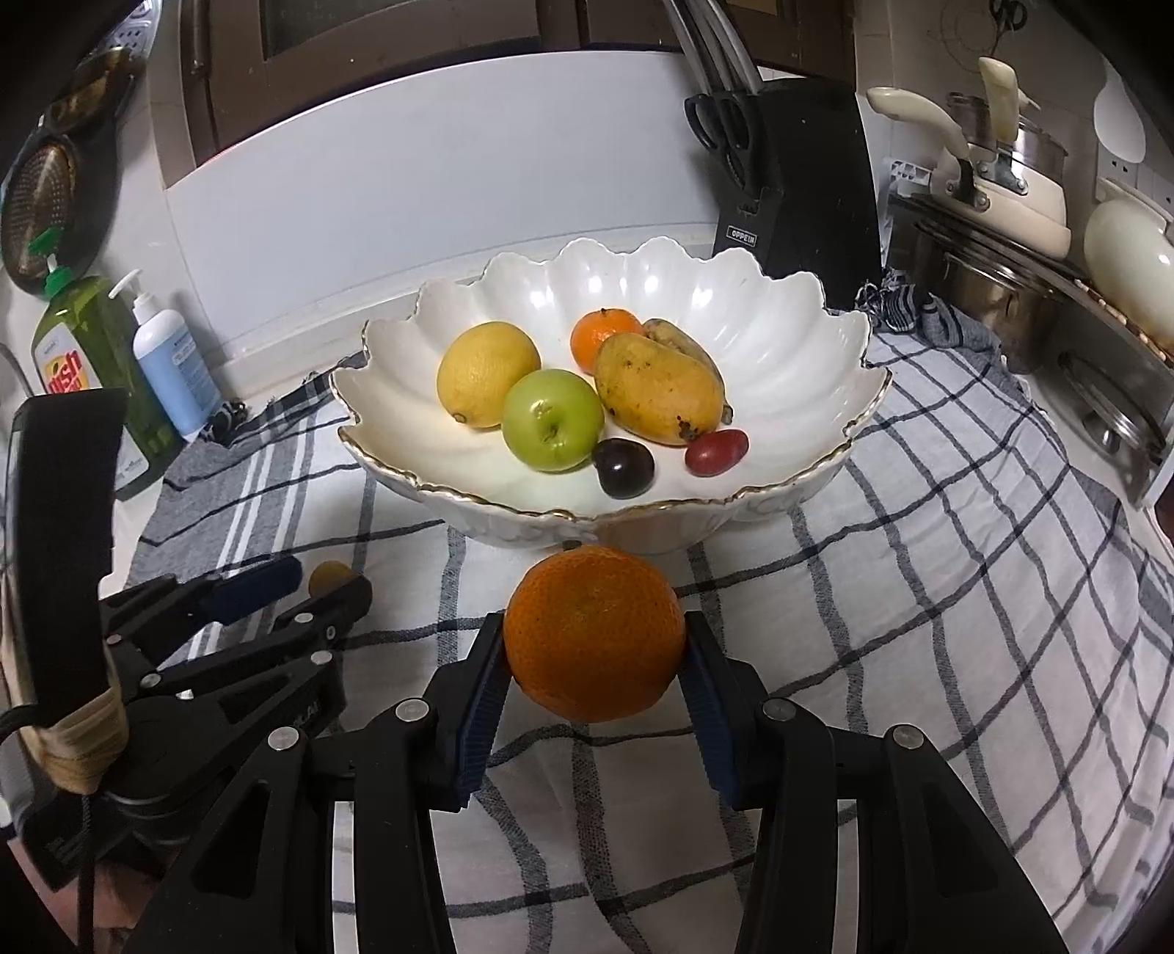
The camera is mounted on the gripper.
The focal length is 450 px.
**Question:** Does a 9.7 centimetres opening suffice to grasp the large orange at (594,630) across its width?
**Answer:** Yes

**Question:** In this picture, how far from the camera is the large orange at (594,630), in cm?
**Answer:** Roughly 9.6 centimetres

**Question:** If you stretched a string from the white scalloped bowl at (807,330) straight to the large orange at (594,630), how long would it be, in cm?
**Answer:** Roughly 23.5 centimetres

